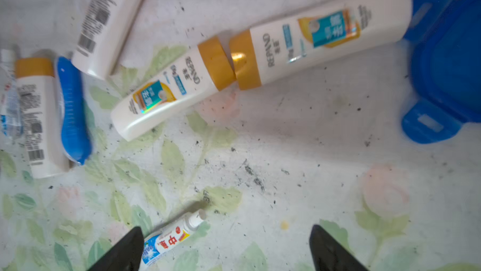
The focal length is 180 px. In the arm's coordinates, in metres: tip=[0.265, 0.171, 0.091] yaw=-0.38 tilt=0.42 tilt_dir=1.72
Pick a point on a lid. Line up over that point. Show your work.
Lid: at (213, 54)
Spot straight below the gripper: (244, 178)
Gap right in the image ≈ -0.025 m
Gap up in the image ≈ 0.103 m
Image right, in the arm's axes = (cos(yaw), sin(yaw)) = (cos(-0.38), sin(-0.38)) = (0.929, -0.371)
Image up, in the arm's axes = (-sin(yaw), cos(yaw)) = (0.371, 0.929)
Move = gap right × image right + gap up × image up = -0.025 × (0.929, -0.371) + 0.103 × (0.371, 0.929) = (0.015, 0.105) m
Target = tip + move = (0.265, 0.171) + (0.015, 0.105) = (0.280, 0.276) m
Length of the move = √(0.015² + 0.105²) = 0.106 m
Lined up to begin with (within 0.02 m)? 0.106 ≥ 0.02, so no
